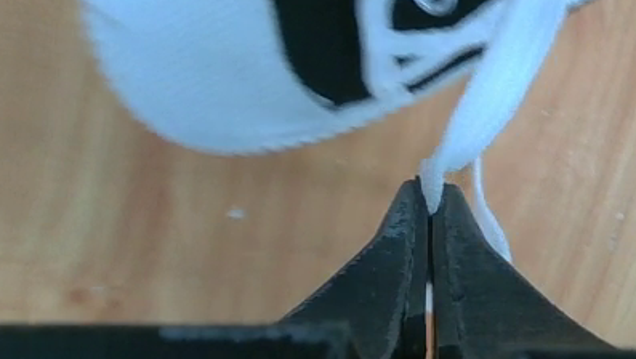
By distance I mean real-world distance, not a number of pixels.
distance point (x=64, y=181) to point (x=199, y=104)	7.0 centimeters
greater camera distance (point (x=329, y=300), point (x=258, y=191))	point (x=258, y=191)
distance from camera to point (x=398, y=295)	8.8 centimeters
